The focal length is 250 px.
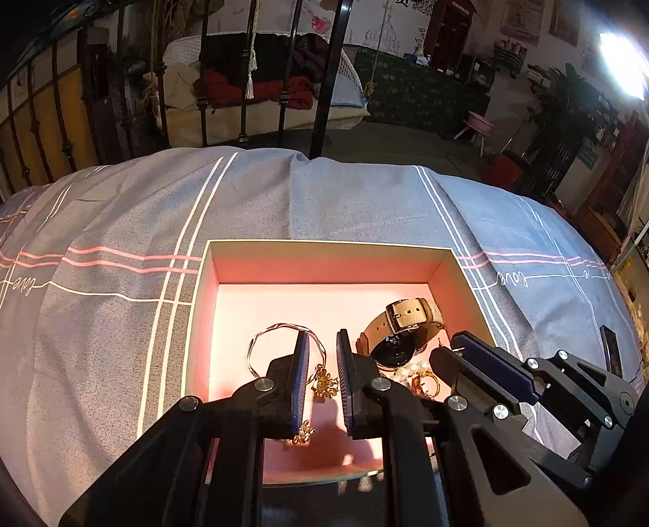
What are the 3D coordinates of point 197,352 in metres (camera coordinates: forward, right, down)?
(0.126, -0.073, 0.046)

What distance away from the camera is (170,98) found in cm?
81.5

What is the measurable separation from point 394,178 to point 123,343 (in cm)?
37.6

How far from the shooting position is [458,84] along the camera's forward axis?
1.802 metres

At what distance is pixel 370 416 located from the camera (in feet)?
0.225

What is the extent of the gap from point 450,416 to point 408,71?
257.3 cm

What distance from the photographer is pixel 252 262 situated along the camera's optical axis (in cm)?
18.0

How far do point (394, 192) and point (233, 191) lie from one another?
8.09 inches

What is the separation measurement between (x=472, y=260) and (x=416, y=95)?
95.72 inches

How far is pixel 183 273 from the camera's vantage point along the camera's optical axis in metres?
0.189

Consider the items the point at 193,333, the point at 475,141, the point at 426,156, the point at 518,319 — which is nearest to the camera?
the point at 193,333

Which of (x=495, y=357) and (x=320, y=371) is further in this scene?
(x=320, y=371)

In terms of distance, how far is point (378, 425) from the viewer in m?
0.066

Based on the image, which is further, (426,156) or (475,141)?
(475,141)

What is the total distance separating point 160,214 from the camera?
21.4 centimetres

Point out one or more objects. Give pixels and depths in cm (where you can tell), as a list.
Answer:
- silver bangle (260, 345)
- tan-strapped watch (406, 320): 13.7 cm
- pearl bracelet (410, 371)
- gold ring (426, 387)
- dark phone (611, 355)
- black iron footboard (284, 81)

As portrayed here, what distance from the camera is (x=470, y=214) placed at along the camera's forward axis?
31.8 centimetres

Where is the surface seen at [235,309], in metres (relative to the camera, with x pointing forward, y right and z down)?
(0.182, -0.068, 0.028)
